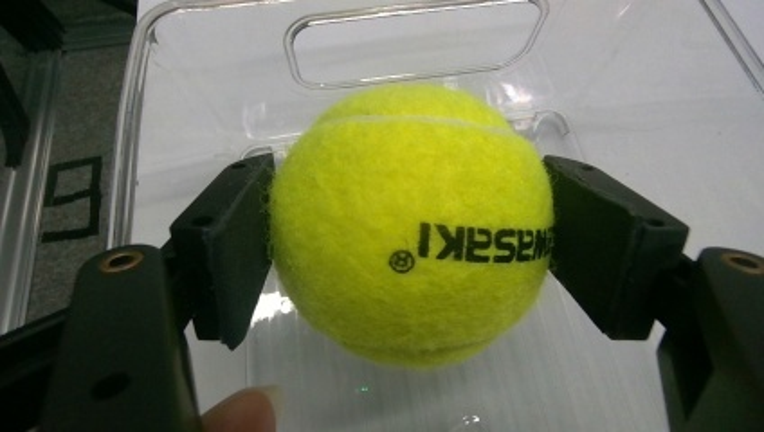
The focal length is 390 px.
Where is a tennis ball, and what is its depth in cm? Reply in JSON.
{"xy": [411, 220], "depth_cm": 7.7}
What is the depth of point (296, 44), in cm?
20.1
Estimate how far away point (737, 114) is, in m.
0.19
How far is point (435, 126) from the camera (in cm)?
8.3
